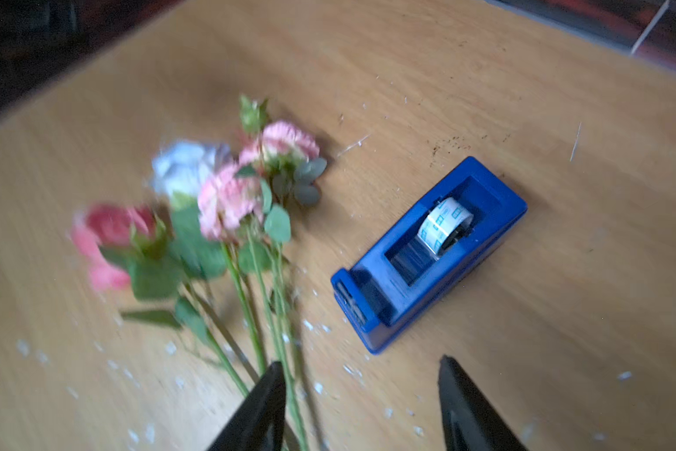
Q: When adding a border on one side to centre the whitish roll, which side gets the border, right or left?
A: Right.
Q: Is the whitish roll's pixel x-coordinate less than half the image width?
A: No.
